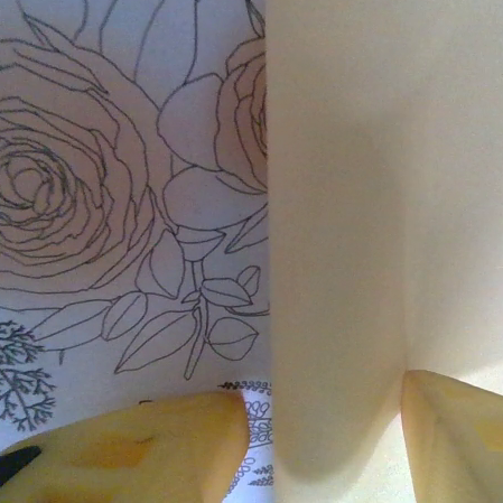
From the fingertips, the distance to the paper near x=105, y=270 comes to 2.0 inches.
